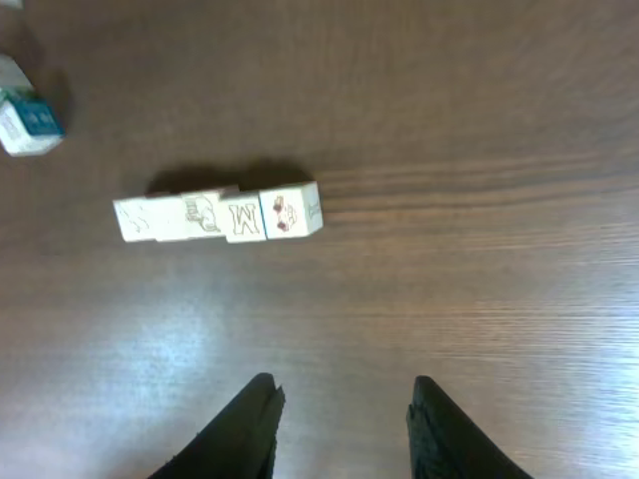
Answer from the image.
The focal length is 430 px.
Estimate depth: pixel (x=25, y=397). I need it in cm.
Somewhere near 48.5cm.
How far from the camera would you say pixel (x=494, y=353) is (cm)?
Maybe 27.5cm.
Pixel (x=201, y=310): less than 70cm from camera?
Yep
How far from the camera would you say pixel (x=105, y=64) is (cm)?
Its depth is about 33.0cm.
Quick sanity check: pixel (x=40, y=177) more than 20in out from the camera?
Nope
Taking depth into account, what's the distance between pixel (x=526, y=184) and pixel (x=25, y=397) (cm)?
About 54.2cm.
